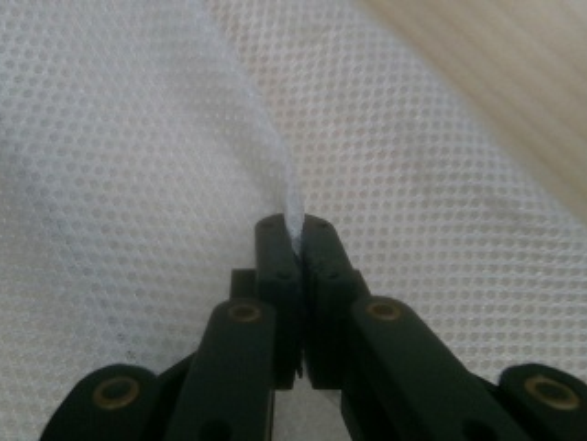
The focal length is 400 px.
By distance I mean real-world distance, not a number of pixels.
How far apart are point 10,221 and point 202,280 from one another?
0.177 feet

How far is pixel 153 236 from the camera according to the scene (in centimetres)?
10.0

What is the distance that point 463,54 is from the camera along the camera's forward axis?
5.89 inches

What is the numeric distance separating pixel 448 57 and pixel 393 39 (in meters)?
0.024

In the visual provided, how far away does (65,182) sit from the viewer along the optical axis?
99 mm

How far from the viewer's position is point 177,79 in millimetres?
116

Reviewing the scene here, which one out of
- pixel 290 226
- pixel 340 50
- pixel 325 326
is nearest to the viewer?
pixel 325 326

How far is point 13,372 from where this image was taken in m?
0.090

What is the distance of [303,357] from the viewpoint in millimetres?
86

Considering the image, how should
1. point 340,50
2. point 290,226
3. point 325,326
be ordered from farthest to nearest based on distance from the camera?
point 340,50
point 290,226
point 325,326

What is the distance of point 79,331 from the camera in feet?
0.305

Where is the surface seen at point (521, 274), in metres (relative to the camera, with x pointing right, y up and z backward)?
(0.060, -0.014, -0.110)

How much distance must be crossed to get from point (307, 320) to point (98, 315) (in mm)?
52

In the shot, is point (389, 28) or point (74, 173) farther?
point (389, 28)

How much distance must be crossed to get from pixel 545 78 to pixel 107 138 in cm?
15.0

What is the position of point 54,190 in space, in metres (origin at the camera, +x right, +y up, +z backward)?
(-0.063, 0.008, -0.098)

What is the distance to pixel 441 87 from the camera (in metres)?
0.137

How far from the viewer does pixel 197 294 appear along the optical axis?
98mm

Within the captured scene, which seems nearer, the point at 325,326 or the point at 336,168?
the point at 325,326

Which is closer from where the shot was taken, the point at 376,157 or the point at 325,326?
the point at 325,326

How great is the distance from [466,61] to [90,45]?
127 mm

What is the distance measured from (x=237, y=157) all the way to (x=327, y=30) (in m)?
0.061

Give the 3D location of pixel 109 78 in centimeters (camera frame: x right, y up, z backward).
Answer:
(-5.4, 4.2, -11.2)
